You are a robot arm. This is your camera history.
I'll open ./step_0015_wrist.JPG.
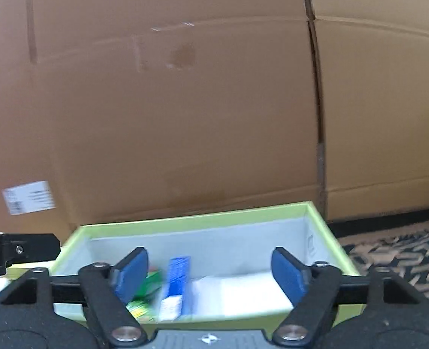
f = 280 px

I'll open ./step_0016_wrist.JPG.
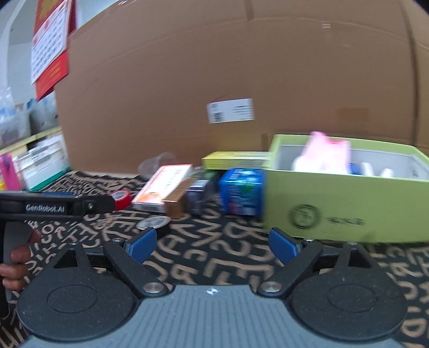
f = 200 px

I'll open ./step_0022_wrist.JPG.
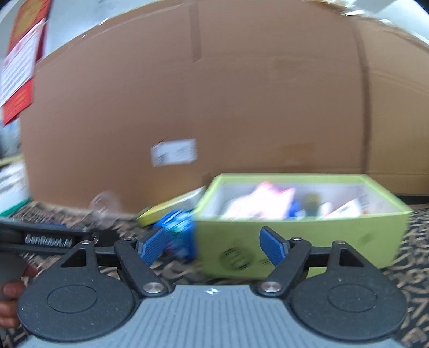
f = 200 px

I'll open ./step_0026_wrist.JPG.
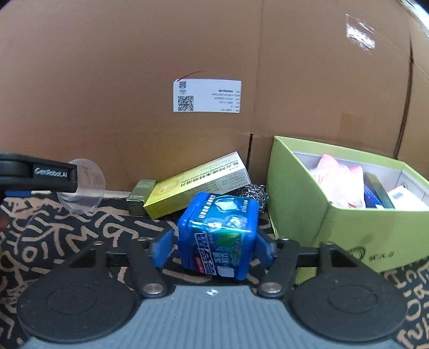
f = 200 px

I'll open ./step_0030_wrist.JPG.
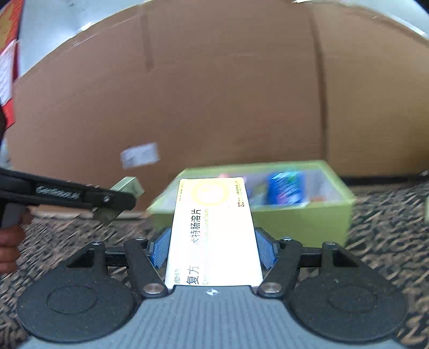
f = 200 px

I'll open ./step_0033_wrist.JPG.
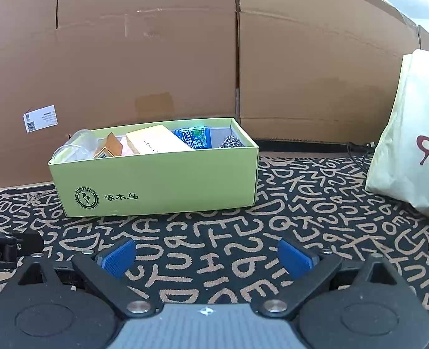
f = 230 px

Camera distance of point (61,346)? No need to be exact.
In camera coordinates, point (61,346) has a depth of 32 mm.
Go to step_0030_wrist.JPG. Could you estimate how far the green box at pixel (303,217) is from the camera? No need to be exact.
From the lens, the green box at pixel (303,217) is about 239 mm away.
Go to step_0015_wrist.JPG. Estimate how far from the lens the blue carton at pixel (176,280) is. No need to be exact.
The estimated depth of the blue carton at pixel (176,280) from the camera is 258 mm.
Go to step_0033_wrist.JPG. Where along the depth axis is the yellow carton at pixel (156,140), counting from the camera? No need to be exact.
Seen from the camera, the yellow carton at pixel (156,140) lies at a depth of 349 mm.
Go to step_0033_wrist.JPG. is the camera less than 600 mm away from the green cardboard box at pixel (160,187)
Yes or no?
yes
